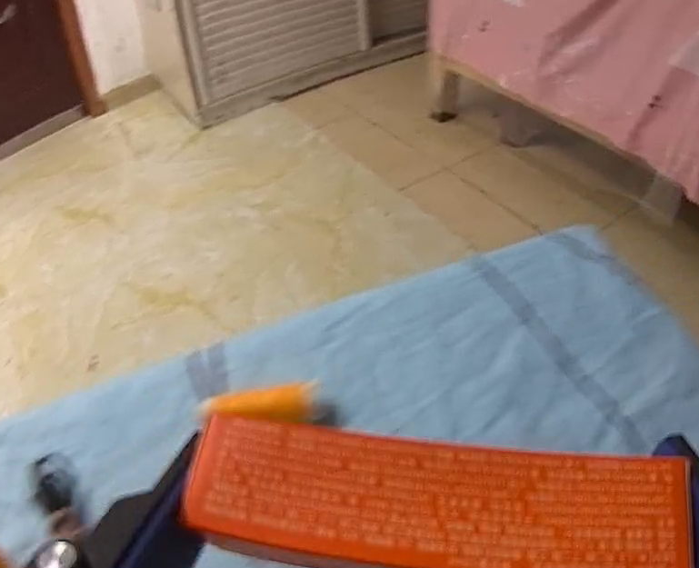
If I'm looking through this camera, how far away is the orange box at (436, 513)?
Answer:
It's about 87 mm away.
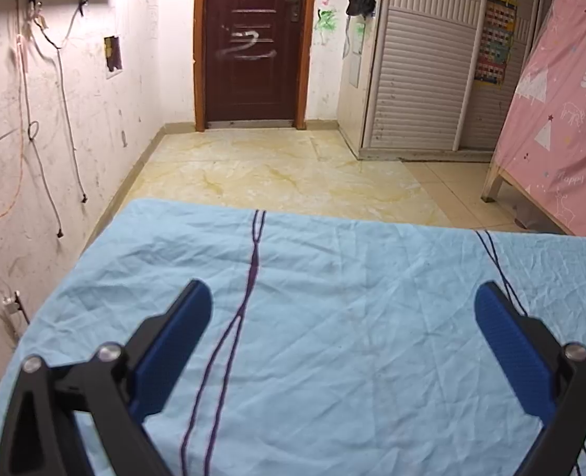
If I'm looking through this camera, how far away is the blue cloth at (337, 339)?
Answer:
It's about 187 mm away.
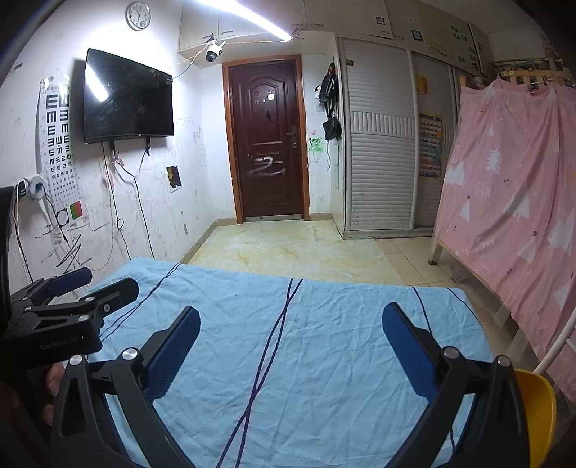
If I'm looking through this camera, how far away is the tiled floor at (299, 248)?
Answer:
It's about 2037 mm away.
